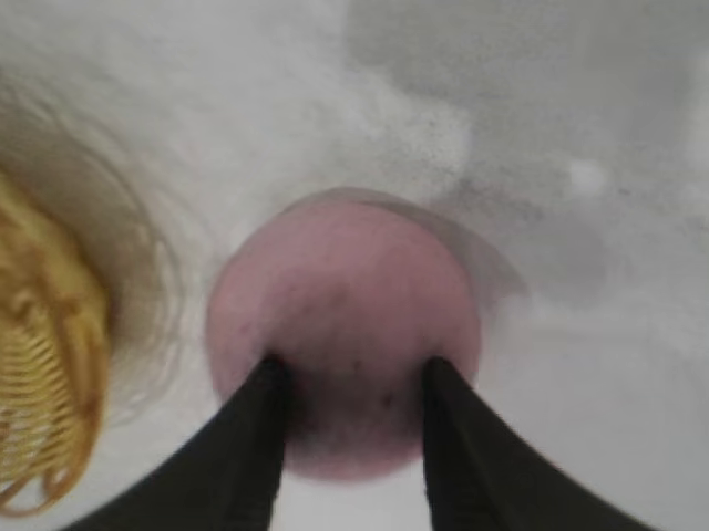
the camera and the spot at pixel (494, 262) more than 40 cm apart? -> no
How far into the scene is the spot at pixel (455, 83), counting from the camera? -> approx. 14.5 cm
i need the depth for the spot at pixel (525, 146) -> approx. 14.5 cm
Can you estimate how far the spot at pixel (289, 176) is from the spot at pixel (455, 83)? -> approx. 5.3 cm
